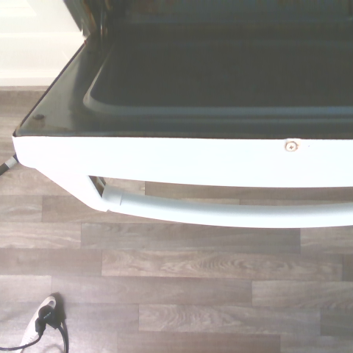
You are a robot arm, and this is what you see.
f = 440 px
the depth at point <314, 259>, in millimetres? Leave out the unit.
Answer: 1139
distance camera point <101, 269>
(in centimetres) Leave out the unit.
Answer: 114.2
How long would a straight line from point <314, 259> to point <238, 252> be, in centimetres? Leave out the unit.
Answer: 18.8
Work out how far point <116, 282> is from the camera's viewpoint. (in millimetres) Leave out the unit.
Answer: 1139
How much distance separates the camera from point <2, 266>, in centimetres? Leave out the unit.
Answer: 114.8
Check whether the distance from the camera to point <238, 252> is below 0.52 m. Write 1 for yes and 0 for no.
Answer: 0
